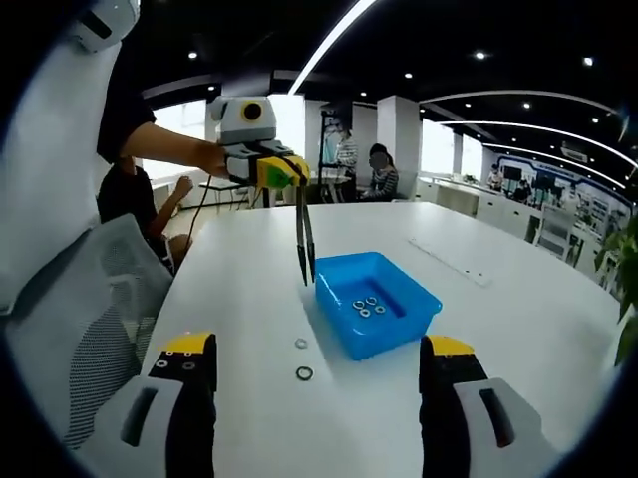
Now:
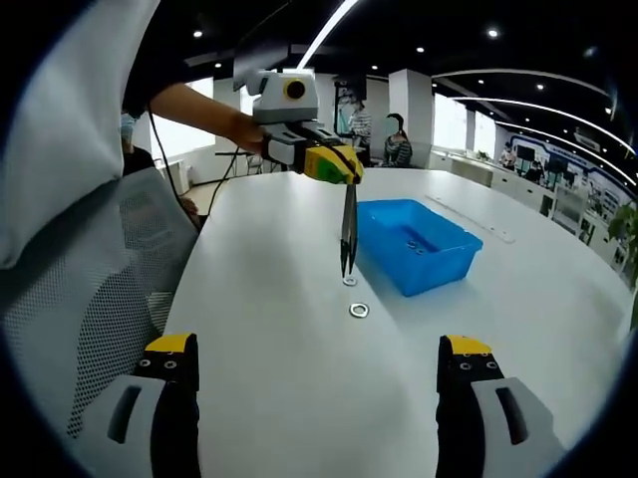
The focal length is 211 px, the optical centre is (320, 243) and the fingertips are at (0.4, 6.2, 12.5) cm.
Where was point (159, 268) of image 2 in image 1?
[137, 311]
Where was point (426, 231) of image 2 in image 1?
[388, 285]
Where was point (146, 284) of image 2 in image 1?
[127, 325]
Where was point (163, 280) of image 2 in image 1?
[141, 323]
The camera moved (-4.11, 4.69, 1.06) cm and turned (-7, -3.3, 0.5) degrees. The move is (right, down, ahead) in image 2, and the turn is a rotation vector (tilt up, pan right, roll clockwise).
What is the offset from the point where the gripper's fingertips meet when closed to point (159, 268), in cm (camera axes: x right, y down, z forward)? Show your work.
Match in image 1: (137, 311)
Lens distortion: too large to triangulate
Depth ≈ 23.6 cm
Right of the camera ≈ -23.1 cm
Down from the camera ≈ 3.6 cm
From the fingertips = (right, down, depth) - fingertips = (-23.1, 3.6, 23.6) - (0.4, 6.2, 12.5) = (-23.5, -2.6, 11.1) cm
Between the fingers? no
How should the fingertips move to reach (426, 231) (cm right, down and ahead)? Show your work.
Match in image 1: (388, 285)
Lens distortion: too large to triangulate
Depth ≈ 31.0 cm
Right of the camera ≈ 17.1 cm
Down from the camera ≈ -1.9 cm
From the fingertips = (right, down, depth) - fingertips = (17.1, -1.9, 31.0) - (0.4, 6.2, 12.5) = (16.7, -8.1, 18.5) cm
Between the fingers? no
